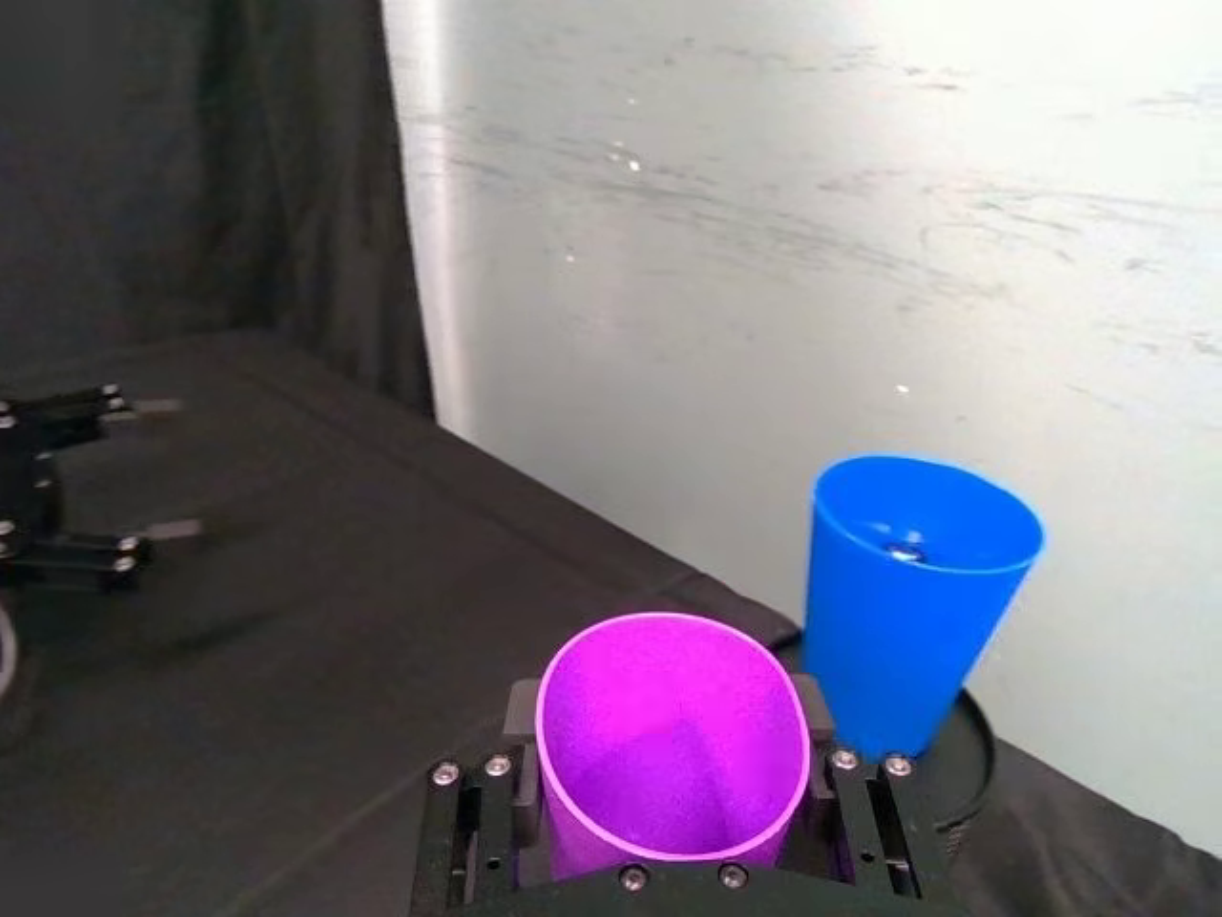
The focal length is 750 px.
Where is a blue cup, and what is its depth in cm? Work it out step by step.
Position in the image: (913, 591)
Opposite edges: (809, 553), (982, 651)
Size in the image = √((982 − 809)² + (651 − 553)²) = 199 px
True size ≈ 5.3 cm
Depth = focal length × true size ÷ size in the image = 750 × 5.3 ÷ 199 = 20.0 cm
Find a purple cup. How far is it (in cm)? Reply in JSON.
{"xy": [667, 747], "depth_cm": 17.1}
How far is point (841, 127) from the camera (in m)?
0.616
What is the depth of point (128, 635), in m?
0.392
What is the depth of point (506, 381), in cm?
103.3
